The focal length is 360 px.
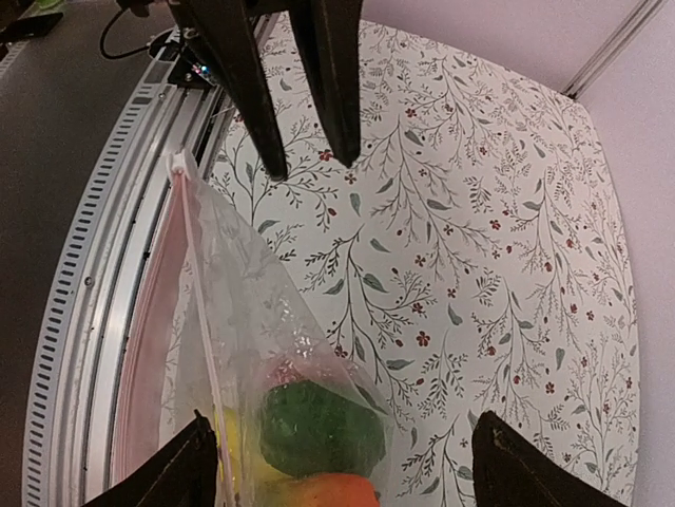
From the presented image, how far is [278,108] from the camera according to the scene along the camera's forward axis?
1.531 ft

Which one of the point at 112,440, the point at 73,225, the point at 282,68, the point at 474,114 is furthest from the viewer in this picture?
the point at 474,114

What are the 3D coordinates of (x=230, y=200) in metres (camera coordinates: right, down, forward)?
(-0.126, -0.058, 0.403)

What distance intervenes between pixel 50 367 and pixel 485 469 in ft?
1.385

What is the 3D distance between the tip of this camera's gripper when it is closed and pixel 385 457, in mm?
293

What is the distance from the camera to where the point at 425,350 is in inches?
15.07

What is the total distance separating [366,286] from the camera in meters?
0.398

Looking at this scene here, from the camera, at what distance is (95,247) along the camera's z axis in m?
0.349

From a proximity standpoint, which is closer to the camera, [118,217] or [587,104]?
[118,217]

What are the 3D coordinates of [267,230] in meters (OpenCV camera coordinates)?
(-0.080, -0.022, 0.399)

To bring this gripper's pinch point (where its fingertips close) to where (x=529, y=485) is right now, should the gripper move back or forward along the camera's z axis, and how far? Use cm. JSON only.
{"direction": "back", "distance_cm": 3.6}

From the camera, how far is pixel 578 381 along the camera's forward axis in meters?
0.404

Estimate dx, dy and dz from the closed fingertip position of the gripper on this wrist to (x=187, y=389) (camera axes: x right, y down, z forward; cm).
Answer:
(-15.1, 8.4, 22.2)

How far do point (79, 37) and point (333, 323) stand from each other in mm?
671

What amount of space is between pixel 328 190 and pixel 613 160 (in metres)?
0.608

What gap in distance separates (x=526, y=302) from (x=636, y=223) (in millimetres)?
337

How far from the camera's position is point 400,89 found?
0.527m

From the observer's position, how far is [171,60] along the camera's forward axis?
46.9 cm

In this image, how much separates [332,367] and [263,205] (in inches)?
7.75

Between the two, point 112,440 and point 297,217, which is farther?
point 297,217

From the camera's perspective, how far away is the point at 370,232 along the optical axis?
422mm

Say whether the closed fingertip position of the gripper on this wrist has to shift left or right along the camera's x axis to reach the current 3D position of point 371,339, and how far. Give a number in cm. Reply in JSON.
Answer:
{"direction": "right", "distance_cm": 3.4}

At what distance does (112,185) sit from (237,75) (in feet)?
1.310

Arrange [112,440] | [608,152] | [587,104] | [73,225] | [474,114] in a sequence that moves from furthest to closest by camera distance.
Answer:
1. [587,104]
2. [608,152]
3. [474,114]
4. [73,225]
5. [112,440]

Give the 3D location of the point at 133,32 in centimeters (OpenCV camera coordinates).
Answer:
(-36.2, -38.4, 48.1)

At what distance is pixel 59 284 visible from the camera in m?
0.324

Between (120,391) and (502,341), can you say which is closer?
(120,391)
